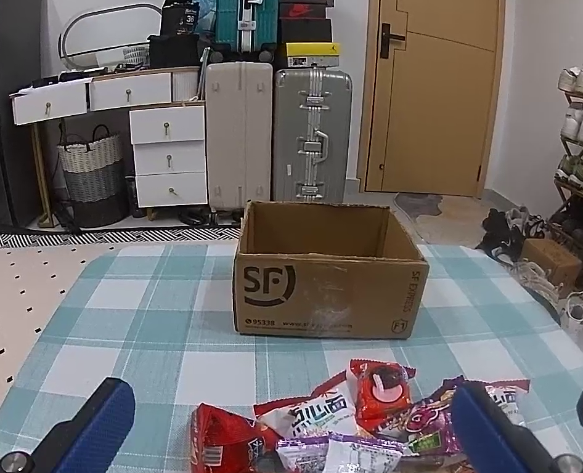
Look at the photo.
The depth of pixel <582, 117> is 1.6 metres.
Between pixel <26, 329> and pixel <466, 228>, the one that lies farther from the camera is pixel <466, 228>.
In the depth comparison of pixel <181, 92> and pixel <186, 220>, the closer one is pixel <181, 92>.
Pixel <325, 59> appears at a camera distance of 2.0 metres.
